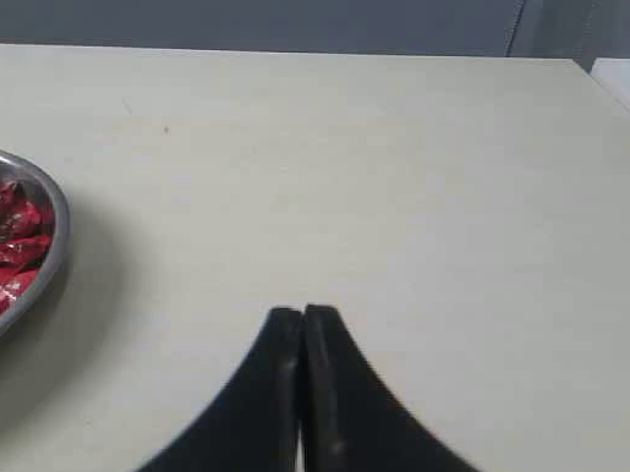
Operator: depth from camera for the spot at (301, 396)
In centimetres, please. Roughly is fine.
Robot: 9
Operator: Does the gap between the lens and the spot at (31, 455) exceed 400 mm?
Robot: No.
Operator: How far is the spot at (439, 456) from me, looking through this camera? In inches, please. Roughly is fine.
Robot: 3
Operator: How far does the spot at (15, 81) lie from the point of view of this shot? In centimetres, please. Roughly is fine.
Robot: 56
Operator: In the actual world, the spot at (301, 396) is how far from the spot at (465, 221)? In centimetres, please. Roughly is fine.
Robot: 36
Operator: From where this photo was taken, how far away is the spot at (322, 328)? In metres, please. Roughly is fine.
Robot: 0.11
